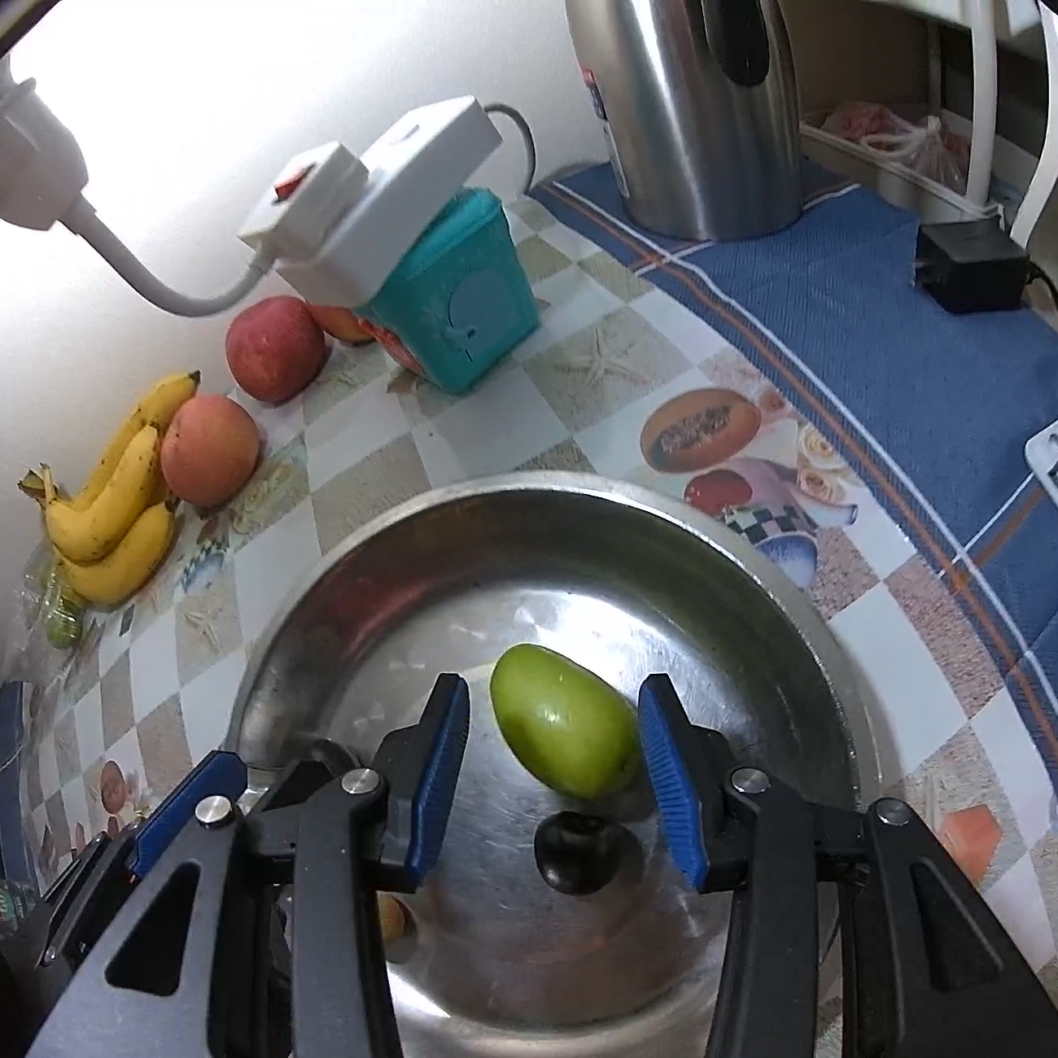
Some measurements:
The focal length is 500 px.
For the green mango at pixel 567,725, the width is 3.5 cm.
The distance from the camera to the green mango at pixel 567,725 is 13.4 cm.
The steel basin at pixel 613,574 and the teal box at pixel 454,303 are 14.5 cm apart.
